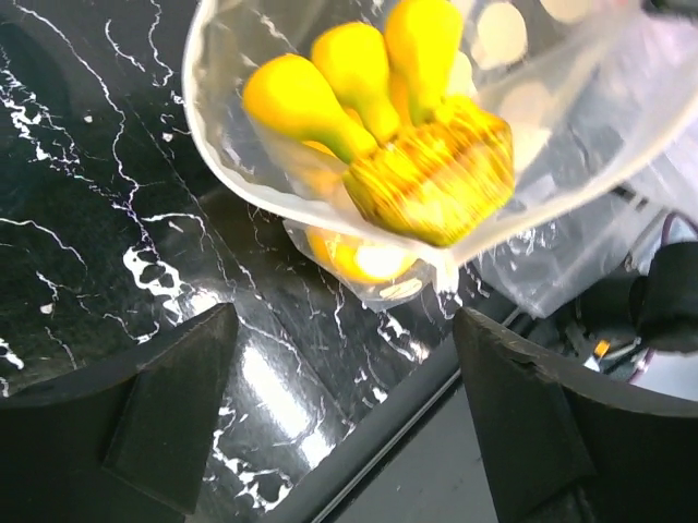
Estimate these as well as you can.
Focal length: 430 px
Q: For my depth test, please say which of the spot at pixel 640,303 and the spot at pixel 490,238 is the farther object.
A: Between the spot at pixel 490,238 and the spot at pixel 640,303, the one that lies farther from the camera is the spot at pixel 640,303.
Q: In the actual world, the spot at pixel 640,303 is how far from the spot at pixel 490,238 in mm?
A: As the crow flies, the spot at pixel 640,303 to the spot at pixel 490,238 is 290 mm.
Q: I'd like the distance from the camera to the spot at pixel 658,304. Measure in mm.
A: The distance between the camera and the spot at pixel 658,304 comes out to 340 mm.
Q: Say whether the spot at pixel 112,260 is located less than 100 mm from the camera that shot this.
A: nope
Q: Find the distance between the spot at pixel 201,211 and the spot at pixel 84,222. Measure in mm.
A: The spot at pixel 201,211 and the spot at pixel 84,222 sit about 72 mm from each other.
